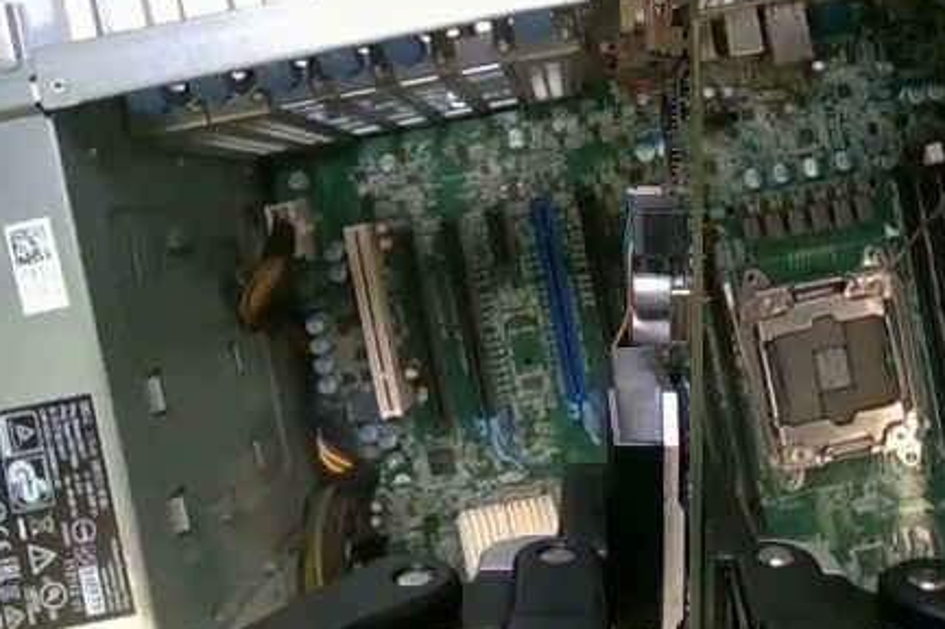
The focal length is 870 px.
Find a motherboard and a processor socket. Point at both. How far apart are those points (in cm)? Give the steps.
Motherboard: at (461, 241), depth ≈ 38.3 cm
Processor socket: at (826, 343), depth ≈ 38.8 cm
Gap in the image plane ≈ 16.9 cm
Depth gap = 38.8 - 38.3 = 0.5 cm
Distance = √(gap in the image plane² + depth gap²) = √(16.9² + 0.5²) = 16.9 cm
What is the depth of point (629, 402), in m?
0.144
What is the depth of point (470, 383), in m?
0.387
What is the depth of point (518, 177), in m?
0.387
